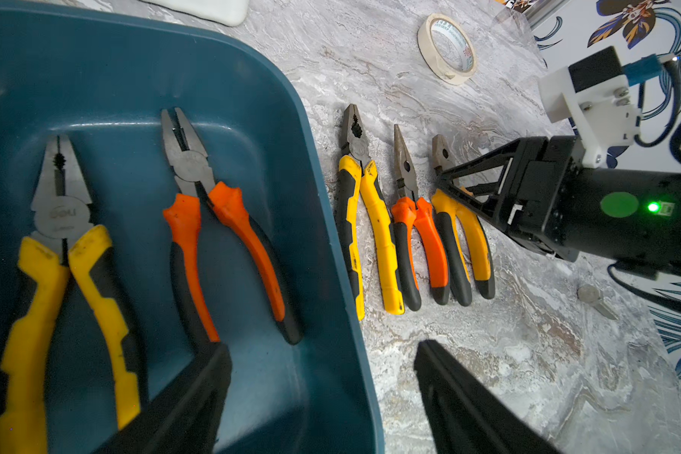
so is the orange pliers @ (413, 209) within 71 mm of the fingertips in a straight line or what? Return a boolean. false
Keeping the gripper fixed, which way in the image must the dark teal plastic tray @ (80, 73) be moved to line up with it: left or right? right
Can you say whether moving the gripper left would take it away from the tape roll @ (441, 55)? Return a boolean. true
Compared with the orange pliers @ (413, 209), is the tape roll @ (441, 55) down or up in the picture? up
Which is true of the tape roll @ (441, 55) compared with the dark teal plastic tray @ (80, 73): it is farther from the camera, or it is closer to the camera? farther
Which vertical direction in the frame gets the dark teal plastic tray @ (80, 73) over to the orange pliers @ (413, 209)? down
